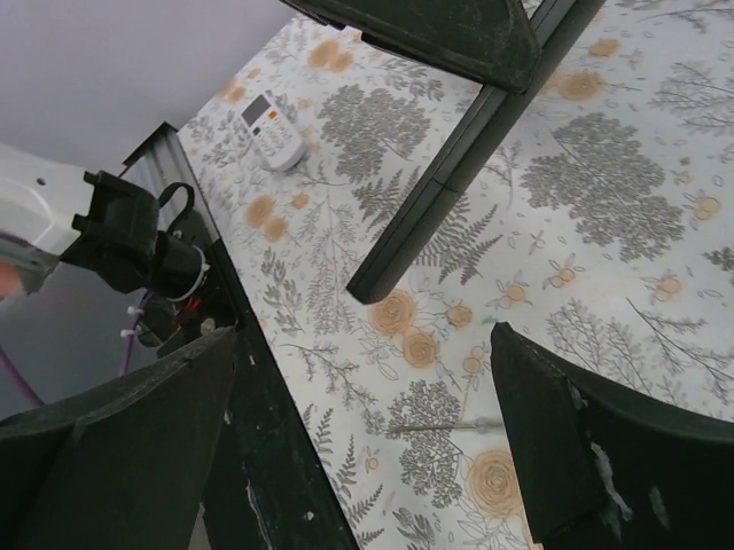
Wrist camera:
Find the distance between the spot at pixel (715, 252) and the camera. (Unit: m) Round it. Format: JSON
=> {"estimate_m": 0.27}
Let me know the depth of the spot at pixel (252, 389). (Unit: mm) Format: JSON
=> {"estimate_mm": 412}
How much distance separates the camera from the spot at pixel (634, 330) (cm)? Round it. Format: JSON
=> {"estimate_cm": 28}
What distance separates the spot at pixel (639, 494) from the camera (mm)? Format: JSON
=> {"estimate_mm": 69}
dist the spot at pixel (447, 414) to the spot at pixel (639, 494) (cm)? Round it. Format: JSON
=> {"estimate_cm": 26}
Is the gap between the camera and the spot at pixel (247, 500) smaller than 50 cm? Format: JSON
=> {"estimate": true}
